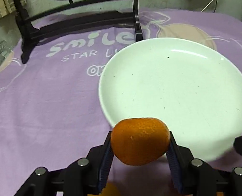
Work out how far the purple tablecloth at (x=31, y=113) is from the camera's viewpoint. Roughly is fine. -> 24 centimeters
Find the distance between the point at (x=107, y=131) and the camera. Roughly is fine. -> 20 centimeters
what depth is the white plate at (x=178, y=93) at
Roughly is fine. -> 23 centimeters
Which would the camera see as farther away: the point at (x=28, y=110) or the oval tangerine at (x=140, y=140)? -> The point at (x=28, y=110)
Say how far the white plate at (x=178, y=93) is from the oval tangerine at (x=140, y=140). Roughly is fine. -> 16 centimeters
Which is more close to camera, the point at (x=82, y=174) or the point at (x=107, y=157)? -> The point at (x=82, y=174)
Range to the point at (x=228, y=155)? Roughly is fine. -> 15 centimeters
Based on this photo, what's the distance between the purple tablecloth at (x=31, y=113) and the point at (x=107, y=131)? Roughly is fine. -> 15 centimeters
